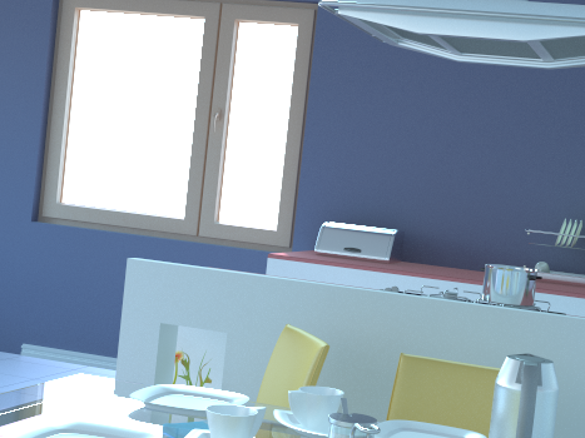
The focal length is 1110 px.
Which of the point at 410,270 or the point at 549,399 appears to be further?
the point at 410,270

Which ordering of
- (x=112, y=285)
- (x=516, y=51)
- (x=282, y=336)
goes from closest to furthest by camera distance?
(x=282, y=336) → (x=516, y=51) → (x=112, y=285)

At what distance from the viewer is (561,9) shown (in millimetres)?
2985

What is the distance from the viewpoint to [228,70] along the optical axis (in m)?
5.73

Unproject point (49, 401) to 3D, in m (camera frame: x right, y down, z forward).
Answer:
(-0.49, 0.37, 2.31)

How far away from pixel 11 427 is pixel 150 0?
13.5 ft

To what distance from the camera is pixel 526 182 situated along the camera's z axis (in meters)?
5.17

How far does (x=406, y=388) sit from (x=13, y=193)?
3.92 metres

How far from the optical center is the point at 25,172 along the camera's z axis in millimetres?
6085

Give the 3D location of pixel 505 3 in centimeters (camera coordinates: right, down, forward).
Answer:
(59, -60, 304)

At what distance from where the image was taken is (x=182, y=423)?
2.21 meters

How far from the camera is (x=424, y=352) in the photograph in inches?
122

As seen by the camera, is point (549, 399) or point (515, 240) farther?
point (515, 240)

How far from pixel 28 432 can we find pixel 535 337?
1.51 m

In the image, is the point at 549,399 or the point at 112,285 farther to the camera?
the point at 112,285

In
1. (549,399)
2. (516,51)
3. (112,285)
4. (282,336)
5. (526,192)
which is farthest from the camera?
(112,285)

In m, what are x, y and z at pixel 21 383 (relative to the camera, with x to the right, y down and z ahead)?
(-1.26, 0.77, 5.35)

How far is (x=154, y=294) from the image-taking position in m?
3.38

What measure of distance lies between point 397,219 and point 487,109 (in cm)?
69

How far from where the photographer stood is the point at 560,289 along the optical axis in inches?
181

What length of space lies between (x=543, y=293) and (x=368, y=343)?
1.63m

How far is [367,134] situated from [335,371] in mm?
2423

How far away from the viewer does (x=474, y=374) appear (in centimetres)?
261
